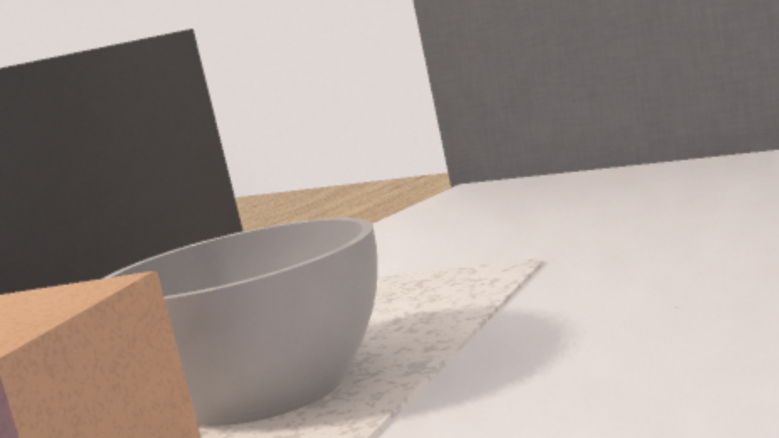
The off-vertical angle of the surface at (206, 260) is 5°.
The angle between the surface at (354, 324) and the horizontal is 65°.
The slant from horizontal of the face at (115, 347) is 90°.
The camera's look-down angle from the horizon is 10°.
